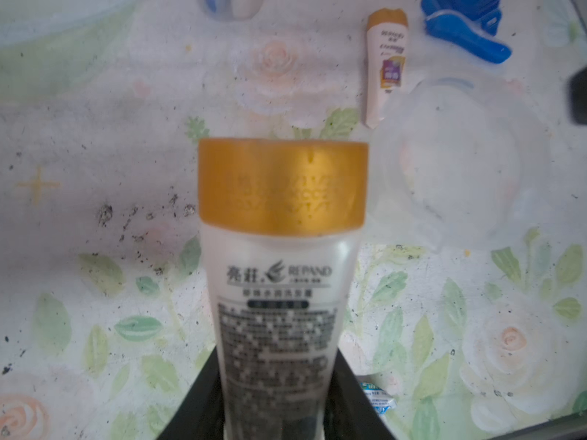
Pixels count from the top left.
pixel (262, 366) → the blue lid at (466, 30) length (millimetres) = 387
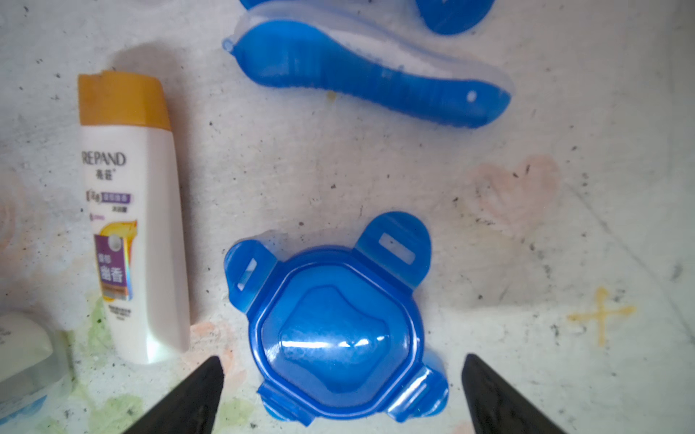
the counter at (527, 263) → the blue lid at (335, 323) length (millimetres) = 91
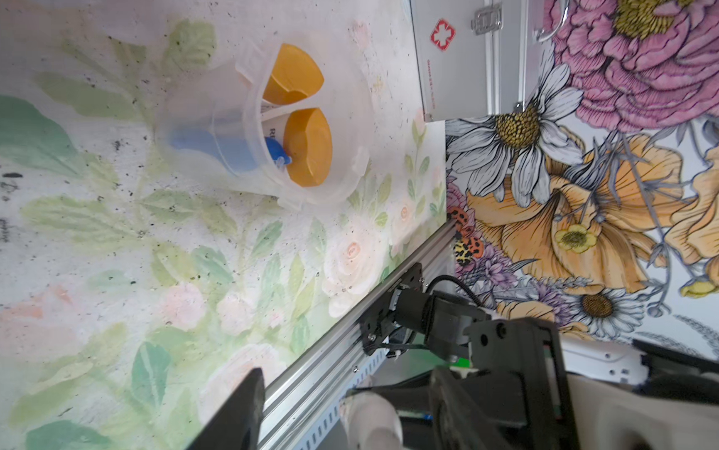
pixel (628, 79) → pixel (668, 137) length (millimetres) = 109
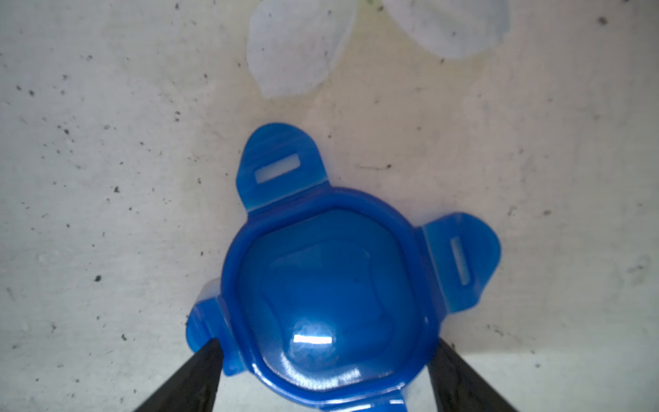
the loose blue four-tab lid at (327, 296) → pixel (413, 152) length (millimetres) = 61
